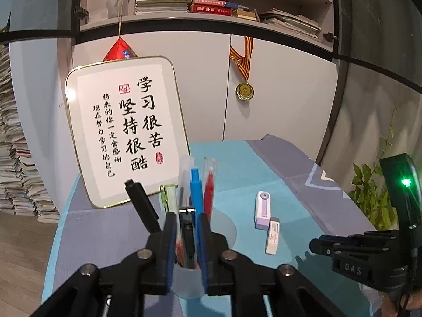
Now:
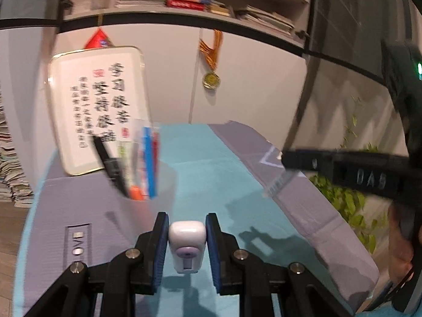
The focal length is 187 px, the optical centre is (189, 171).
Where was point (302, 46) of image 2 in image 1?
[331, 50]
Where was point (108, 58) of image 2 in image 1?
[135, 71]
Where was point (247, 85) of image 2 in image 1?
[281, 95]
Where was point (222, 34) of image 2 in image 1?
[252, 40]
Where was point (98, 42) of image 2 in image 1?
[120, 52]
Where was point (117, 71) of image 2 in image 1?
[147, 86]
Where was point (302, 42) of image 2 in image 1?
[331, 45]
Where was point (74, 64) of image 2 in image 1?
[95, 79]
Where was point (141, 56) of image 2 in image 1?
[172, 68]
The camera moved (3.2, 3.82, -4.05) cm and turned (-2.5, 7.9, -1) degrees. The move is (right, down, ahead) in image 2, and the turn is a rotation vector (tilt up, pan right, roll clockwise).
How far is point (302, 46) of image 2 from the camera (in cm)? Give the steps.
Same point in image 1: (331, 50)
Lens distortion: too large to triangulate
Depth ≈ 61.0 cm
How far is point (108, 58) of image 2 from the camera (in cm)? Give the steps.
Same point in image 1: (135, 71)
Lens distortion: too large to triangulate
Depth ≈ 29.6 cm
